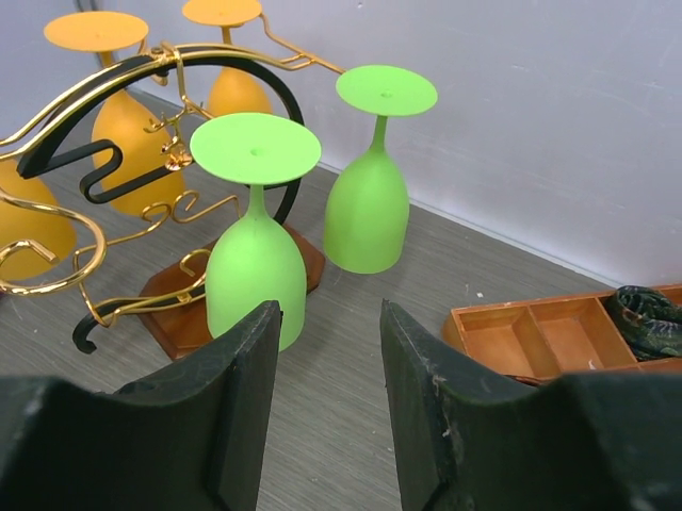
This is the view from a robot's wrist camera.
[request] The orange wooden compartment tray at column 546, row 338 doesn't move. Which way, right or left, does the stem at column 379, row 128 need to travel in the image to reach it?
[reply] right
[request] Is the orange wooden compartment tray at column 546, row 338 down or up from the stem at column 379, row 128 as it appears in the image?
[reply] down
